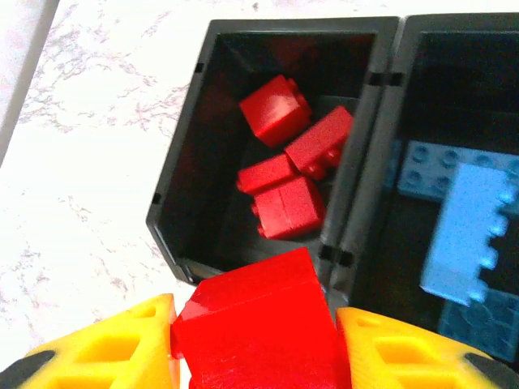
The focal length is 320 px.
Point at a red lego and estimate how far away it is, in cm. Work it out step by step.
Location: (276, 111)
Endpoints: (252, 128), (301, 95)
Size in the image = √((301 - 252)² + (128 - 95)²) = 59 px
Physical size ≈ 4.2 cm
Depth = focal length · physical size / size in the image = 320 · 4.2 / 59 = 22.8 cm
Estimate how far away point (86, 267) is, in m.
0.331
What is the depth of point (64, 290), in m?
0.339
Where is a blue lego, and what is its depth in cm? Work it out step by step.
Location: (469, 219)
Endpoints: (449, 299), (489, 168)
Size in the image = √((489 - 449)² + (299 - 168)²) = 137 px
Physical size ≈ 6.3 cm
Depth = focal length · physical size / size in the image = 320 · 6.3 / 137 = 14.7 cm
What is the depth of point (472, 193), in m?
0.148
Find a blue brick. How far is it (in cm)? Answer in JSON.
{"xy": [430, 165], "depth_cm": 18.9}
